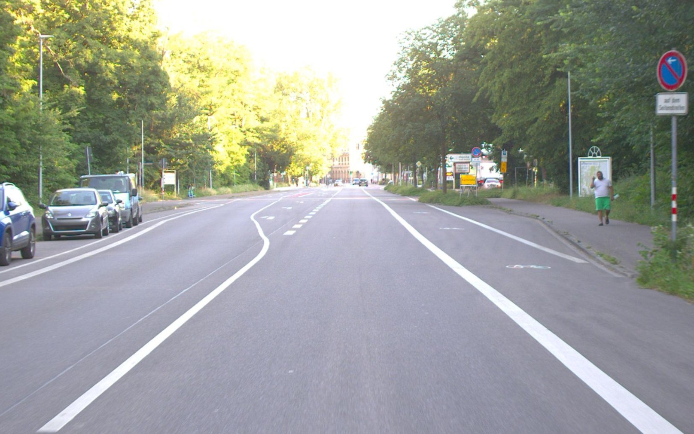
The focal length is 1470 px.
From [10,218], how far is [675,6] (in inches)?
617

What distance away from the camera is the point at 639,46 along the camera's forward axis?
118ft

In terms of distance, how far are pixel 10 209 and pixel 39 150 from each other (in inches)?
1554

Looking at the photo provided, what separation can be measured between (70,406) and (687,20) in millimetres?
26389

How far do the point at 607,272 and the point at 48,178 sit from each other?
166 feet

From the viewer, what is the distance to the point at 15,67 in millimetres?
55769

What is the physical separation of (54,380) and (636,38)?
3209cm

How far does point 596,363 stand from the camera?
41.5ft

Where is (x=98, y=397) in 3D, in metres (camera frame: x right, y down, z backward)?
(-1.76, 1.27, -10.44)

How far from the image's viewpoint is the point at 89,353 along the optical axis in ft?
43.7

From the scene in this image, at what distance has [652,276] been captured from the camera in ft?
73.5

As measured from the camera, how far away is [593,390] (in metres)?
11.0

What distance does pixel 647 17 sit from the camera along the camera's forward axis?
36960mm

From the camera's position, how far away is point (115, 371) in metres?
11.9

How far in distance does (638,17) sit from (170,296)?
20326mm

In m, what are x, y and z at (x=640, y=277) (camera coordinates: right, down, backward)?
(4.82, 0.98, -24.13)

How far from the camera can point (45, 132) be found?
70491mm

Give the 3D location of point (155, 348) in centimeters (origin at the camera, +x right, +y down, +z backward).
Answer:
(-174, 119, -1345)

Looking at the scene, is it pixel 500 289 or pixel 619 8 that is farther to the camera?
pixel 619 8
